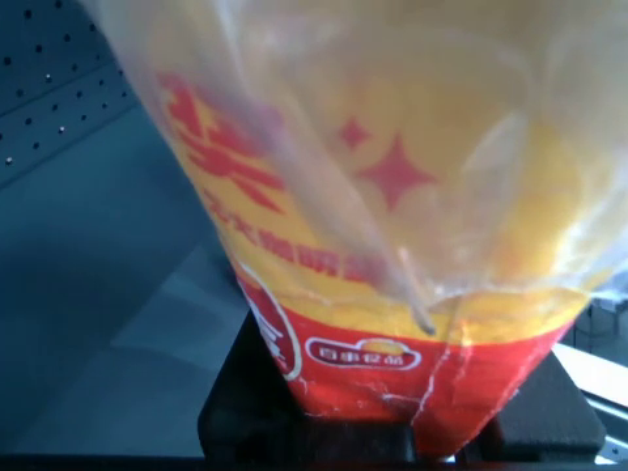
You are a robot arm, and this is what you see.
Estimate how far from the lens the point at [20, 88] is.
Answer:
32.0 cm.
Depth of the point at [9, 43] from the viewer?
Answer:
29.8 cm.
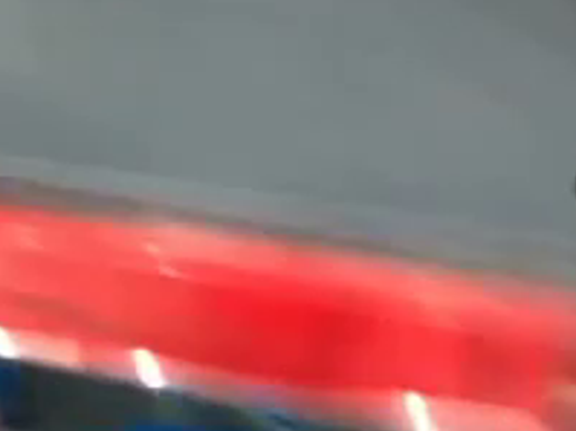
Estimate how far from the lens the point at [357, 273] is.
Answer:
21.5 cm.
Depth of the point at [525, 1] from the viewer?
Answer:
26.6 cm.
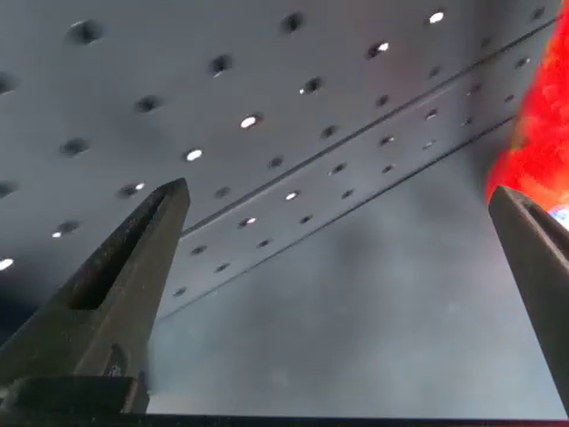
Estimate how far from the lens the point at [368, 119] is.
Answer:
16.6 cm.
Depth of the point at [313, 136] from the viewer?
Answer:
16.2 cm.
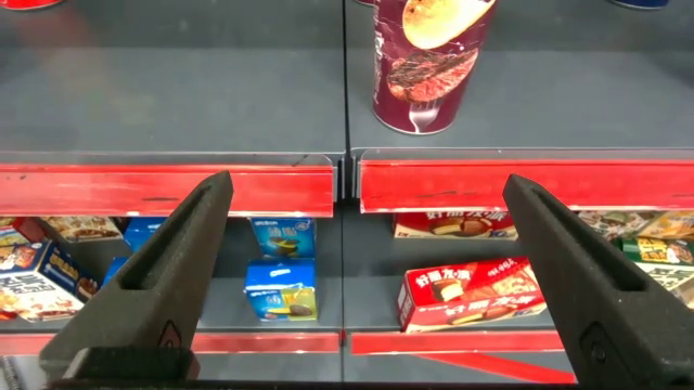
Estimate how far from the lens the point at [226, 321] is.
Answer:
56.1 cm.
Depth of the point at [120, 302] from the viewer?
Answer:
7.2 cm.
